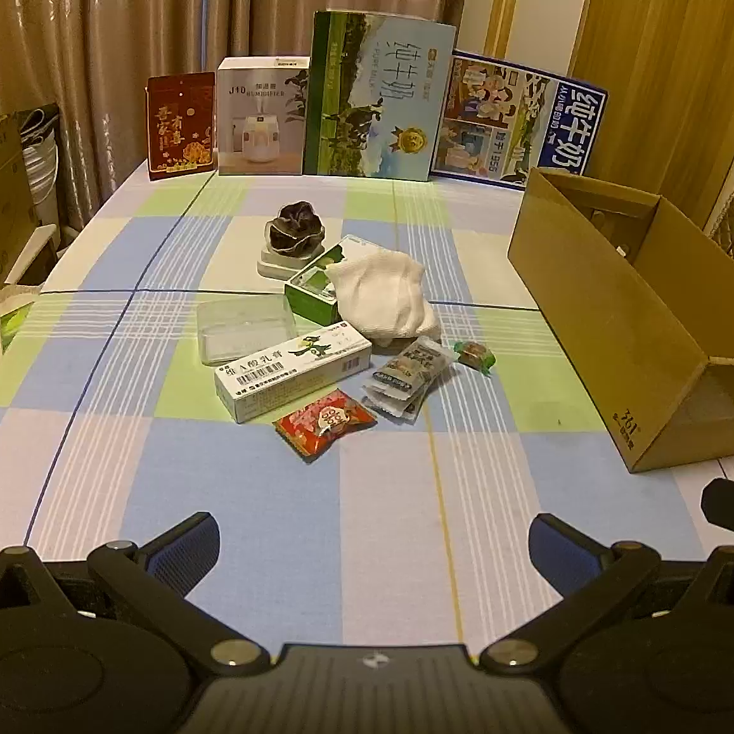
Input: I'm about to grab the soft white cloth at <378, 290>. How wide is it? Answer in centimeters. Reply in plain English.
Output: Measured across, the soft white cloth at <378, 290> comes to 7.6 cm.
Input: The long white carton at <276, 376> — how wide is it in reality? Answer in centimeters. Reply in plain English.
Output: The long white carton at <276, 376> is approximately 4.5 cm in width.
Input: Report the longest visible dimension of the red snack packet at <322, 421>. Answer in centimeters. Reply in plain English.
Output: The maximum extent of the red snack packet at <322, 421> is roughly 6.0 cm.
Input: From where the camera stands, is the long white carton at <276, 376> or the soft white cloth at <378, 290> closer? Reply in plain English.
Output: For the long white carton at <276, 376> versus the soft white cloth at <378, 290>, closer to the camera is the long white carton.
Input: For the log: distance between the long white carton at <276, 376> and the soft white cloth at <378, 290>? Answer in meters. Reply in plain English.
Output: The 3D distance between the long white carton at <276, 376> and the soft white cloth at <378, 290> comes to 0.121 m.
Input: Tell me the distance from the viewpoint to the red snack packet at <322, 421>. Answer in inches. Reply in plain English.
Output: From the viewpoint of this photo, the red snack packet at <322, 421> is 13.4 in away.
